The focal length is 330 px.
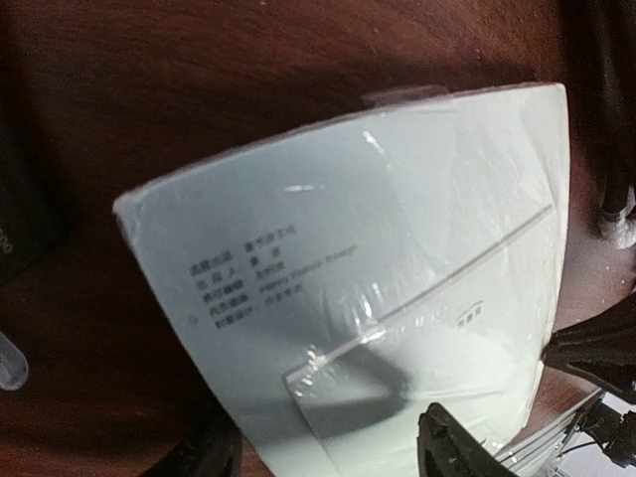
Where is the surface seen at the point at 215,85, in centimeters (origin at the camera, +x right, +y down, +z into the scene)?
(-2.5, -3.7, 6.6)

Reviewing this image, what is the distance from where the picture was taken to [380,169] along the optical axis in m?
0.074

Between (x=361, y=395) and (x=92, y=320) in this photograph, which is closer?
(x=92, y=320)

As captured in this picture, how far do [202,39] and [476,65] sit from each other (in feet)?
0.291

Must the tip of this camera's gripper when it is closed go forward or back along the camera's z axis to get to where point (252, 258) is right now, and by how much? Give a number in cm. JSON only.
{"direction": "back", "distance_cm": 2.8}

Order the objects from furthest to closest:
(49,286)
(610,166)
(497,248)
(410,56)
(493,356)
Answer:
1. (610,166)
2. (493,356)
3. (497,248)
4. (410,56)
5. (49,286)

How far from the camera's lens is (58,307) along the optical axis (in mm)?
63

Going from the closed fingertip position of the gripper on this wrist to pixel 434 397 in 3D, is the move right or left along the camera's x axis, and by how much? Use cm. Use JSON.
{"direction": "right", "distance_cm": 4.0}

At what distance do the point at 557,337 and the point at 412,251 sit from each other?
13.3 cm

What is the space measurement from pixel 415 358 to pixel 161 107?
0.322 ft

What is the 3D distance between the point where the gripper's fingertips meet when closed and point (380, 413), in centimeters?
1.7

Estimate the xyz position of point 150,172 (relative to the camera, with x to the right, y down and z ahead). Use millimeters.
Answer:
(-39, -17, 66)

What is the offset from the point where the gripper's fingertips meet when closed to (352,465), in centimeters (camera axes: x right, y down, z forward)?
(0.8, 2.3, 0.8)

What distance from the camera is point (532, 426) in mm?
256

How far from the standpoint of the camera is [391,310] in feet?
0.286

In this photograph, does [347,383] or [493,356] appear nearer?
[347,383]

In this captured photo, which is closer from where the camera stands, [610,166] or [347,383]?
[347,383]

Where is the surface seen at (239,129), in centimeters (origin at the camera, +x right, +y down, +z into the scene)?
(-2.0, -2.7, 7.2)

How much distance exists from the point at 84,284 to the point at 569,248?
9.06 inches

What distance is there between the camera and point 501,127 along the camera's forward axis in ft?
0.299

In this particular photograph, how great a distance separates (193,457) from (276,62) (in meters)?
0.095

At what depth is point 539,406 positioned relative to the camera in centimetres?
24.1

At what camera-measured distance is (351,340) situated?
0.083 meters

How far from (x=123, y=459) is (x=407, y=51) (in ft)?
0.512

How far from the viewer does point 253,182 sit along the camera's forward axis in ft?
0.202

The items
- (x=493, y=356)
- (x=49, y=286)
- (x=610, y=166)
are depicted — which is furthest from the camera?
(x=610, y=166)

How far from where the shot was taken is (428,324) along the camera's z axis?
97 millimetres
